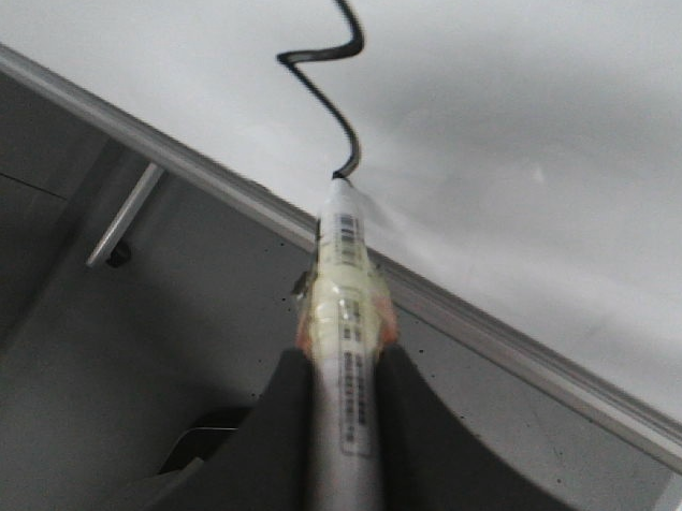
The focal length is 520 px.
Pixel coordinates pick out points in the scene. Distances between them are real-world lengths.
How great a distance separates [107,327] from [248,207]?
1033 mm

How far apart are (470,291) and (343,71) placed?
0.084m

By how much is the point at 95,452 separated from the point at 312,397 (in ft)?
3.826

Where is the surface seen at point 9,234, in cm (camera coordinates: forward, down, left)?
(103.5, -4.1, 64.4)

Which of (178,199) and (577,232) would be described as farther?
(178,199)

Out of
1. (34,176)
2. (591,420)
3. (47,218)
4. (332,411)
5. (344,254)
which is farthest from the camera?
(47,218)

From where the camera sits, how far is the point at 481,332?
188 mm

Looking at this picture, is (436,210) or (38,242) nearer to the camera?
(436,210)

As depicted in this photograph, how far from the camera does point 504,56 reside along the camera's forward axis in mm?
116

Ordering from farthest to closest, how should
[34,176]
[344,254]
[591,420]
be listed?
[34,176]
[591,420]
[344,254]

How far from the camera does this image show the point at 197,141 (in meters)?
0.210

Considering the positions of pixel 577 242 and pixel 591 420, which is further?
pixel 591 420

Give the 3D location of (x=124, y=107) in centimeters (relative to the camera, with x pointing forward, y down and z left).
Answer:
(22.4, -6.3, 9.2)

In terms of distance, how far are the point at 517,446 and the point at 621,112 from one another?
933 millimetres

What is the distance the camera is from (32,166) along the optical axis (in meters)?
0.984

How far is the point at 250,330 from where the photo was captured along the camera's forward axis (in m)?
1.062

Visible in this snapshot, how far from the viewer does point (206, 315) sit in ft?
3.569

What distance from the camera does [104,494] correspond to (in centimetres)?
106.6

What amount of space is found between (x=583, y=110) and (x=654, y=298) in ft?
0.186

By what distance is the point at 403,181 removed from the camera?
0.161 metres

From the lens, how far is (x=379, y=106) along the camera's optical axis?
0.146m

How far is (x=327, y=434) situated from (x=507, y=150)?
0.272 feet

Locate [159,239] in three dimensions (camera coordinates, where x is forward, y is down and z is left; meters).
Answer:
(1.141, -0.034, 0.391)
